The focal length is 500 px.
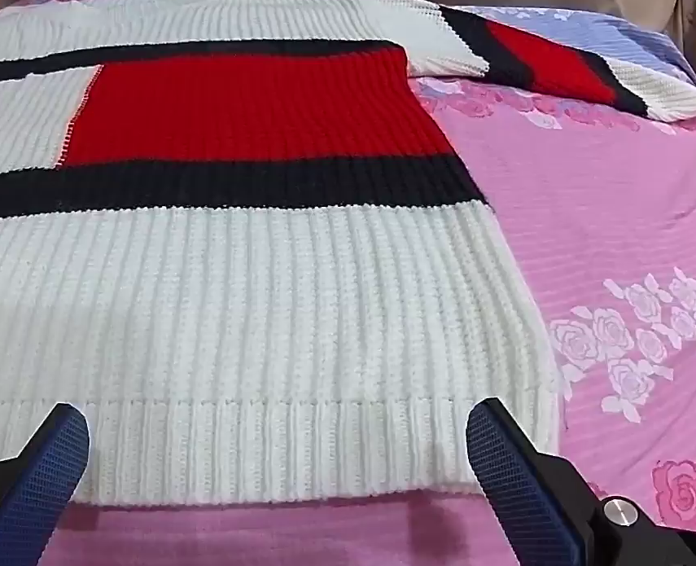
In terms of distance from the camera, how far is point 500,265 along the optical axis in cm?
21.2

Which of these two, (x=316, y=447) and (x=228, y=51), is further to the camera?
(x=228, y=51)

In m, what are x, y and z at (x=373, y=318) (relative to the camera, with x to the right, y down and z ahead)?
(0.009, 0.013, 0.184)

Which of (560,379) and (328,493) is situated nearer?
(328,493)

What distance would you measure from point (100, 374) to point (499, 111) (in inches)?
13.06

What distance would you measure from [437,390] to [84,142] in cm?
21.7

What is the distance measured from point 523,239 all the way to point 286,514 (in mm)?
178

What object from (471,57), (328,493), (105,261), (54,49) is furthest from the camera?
(471,57)

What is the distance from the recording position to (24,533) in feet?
0.229

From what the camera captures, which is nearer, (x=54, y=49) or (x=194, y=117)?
(x=194, y=117)

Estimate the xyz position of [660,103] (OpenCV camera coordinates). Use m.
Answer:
(0.361, -0.195, 0.464)

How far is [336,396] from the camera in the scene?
0.159 metres

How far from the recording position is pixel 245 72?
320mm

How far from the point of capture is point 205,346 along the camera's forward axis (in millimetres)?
164

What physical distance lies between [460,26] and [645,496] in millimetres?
451

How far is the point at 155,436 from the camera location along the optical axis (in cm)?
13.7

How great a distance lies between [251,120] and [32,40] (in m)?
0.253

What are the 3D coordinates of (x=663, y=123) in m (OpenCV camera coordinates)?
(0.352, -0.168, 0.453)

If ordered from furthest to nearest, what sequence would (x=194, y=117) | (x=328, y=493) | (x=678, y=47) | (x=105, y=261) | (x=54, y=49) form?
(x=678, y=47)
(x=54, y=49)
(x=194, y=117)
(x=105, y=261)
(x=328, y=493)

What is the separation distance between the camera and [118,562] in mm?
111

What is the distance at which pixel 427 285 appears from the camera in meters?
0.199

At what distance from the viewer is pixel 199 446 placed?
138 mm

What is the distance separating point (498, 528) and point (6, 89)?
383 mm
